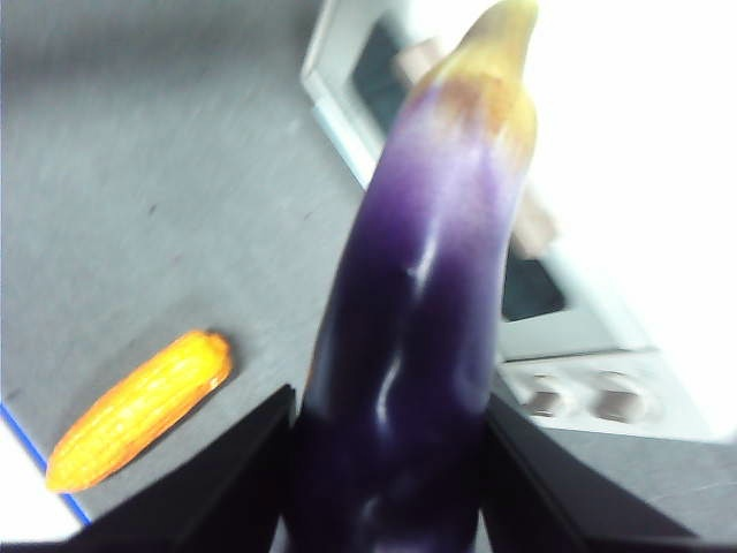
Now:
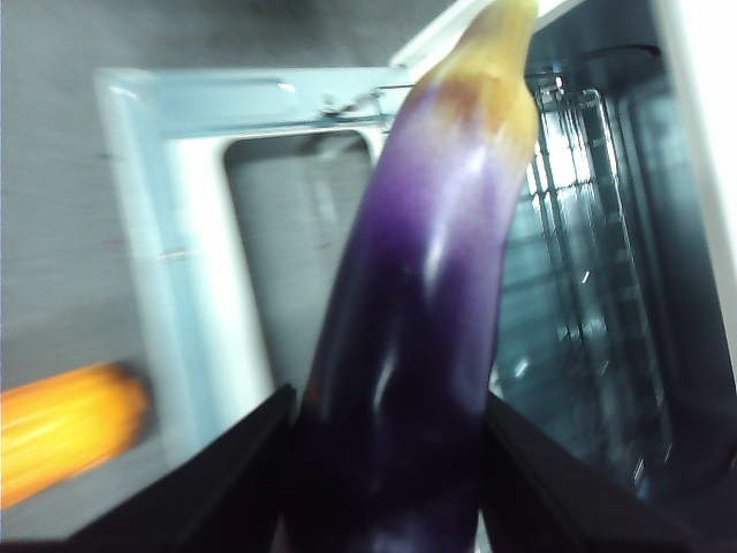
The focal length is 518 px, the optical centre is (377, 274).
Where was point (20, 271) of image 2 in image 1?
[133, 293]
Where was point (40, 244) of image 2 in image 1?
[138, 274]
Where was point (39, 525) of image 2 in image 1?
[198, 436]
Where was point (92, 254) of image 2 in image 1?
[169, 270]
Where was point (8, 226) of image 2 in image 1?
[116, 270]
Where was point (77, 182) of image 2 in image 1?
[145, 230]
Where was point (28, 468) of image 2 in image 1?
[178, 389]
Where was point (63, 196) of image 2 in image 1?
[140, 241]
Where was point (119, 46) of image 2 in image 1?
[136, 139]
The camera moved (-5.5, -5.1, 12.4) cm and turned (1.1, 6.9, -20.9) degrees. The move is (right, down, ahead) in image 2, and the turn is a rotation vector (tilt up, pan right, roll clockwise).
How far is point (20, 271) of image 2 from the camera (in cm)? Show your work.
Match in image 1: (133, 293)
Lens distortion: small
With the camera's turn undone = (133, 293) rotated by (-1.1, -6.9, 20.9) degrees = (62, 198)
Disparity in y = 198 − 271 = -73 px
Pixels from centre = 198 − 274 = -76 px
Depth = (focal length × move down − pixels from centre × move ahead) ÷ disparity = (518 × (-5.1) − (-76) × 12.4) ÷ (-73) = (-2641.8 − (-942.4)) ÷ (-73) = -1699.4 ÷ (-73) = 23.3 cm
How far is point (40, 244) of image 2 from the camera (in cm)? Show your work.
Match in image 1: (138, 274)
Lens distortion: small
With the camera's turn undone = (138, 274) rotated by (-1.1, -6.9, 20.9) degrees = (75, 182)
Disparity in y = 182 − 244 = -62 px
Pixels from centre = 182 − 274 = -92 px
Depth = (focal length × move down − pixels from centre × move ahead) ÷ disparity = (518 × (-5.1) − (-92) × 12.4) ÷ (-62) = (-2641.8 − (-1140.8)) ÷ (-62) = -1501 ÷ (-62) = 24.2 cm
